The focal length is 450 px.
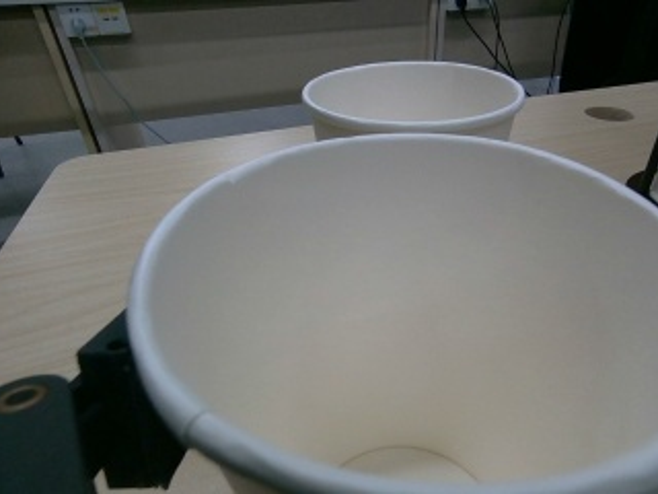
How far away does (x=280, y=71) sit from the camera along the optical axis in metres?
1.565

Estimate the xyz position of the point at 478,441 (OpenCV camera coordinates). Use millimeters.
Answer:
(47, 61, 136)

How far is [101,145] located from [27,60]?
298 mm

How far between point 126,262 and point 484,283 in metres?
0.235

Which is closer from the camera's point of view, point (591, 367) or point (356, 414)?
point (591, 367)

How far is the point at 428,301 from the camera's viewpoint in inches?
5.09

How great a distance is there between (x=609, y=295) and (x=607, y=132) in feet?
1.331

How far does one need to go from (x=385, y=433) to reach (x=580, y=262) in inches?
3.85

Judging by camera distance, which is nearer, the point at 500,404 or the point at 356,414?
the point at 500,404

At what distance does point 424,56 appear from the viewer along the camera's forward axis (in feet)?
5.304

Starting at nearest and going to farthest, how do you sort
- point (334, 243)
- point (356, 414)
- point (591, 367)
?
point (591, 367), point (334, 243), point (356, 414)

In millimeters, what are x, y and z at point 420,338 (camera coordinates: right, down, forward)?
(28, 28, 135)

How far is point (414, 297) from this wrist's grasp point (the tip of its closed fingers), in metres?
0.020

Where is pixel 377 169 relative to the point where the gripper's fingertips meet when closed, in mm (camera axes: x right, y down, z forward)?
(-8, -28, 3)

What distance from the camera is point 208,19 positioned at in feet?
4.770

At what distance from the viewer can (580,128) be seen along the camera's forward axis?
1.382 ft

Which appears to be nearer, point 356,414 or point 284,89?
point 356,414

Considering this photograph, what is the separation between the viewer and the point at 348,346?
5.29 inches

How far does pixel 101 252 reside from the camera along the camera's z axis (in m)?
0.297

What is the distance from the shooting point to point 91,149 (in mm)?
1558

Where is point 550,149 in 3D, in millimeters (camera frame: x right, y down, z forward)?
(199, -88, 385)

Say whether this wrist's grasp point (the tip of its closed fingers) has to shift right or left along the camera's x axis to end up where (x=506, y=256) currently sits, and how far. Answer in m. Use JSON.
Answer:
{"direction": "right", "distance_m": 0.025}

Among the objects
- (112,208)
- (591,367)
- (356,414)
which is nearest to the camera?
(591,367)

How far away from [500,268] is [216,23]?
1.581 metres

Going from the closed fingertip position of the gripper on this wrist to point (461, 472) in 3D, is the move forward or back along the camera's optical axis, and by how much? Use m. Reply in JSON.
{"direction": "forward", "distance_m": 0.036}

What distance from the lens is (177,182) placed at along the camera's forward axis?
37.8 centimetres
